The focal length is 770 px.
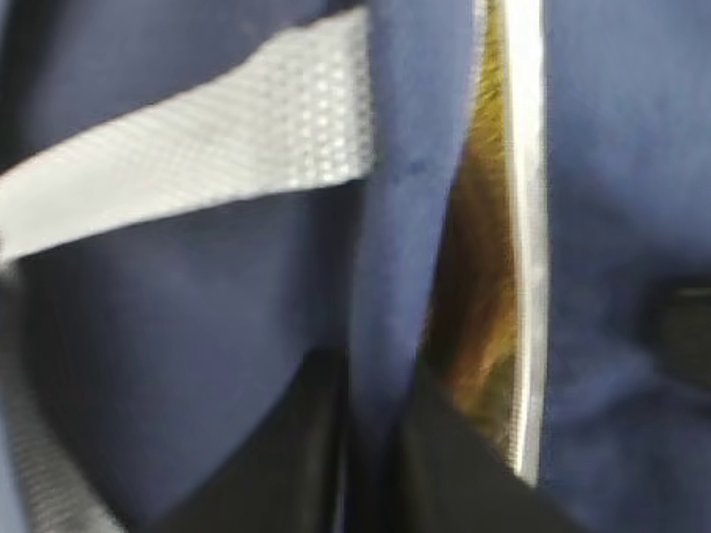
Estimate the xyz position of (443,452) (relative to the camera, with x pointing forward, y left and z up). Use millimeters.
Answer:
(90, -10, -21)

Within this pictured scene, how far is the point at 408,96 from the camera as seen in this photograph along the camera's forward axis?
0.100 metres

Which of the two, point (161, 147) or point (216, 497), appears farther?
point (161, 147)

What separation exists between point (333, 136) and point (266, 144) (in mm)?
10

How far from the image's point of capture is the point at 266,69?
0.105 meters

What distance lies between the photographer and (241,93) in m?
0.107

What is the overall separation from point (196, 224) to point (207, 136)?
2.3 cm

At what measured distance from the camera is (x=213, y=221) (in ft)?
0.422

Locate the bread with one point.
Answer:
(471, 280)

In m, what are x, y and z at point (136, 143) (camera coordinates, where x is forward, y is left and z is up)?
(0.118, 0.034, 0.019)

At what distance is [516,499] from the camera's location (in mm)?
82

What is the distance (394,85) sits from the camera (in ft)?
0.327

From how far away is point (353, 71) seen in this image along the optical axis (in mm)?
101

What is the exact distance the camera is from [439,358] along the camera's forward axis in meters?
0.152
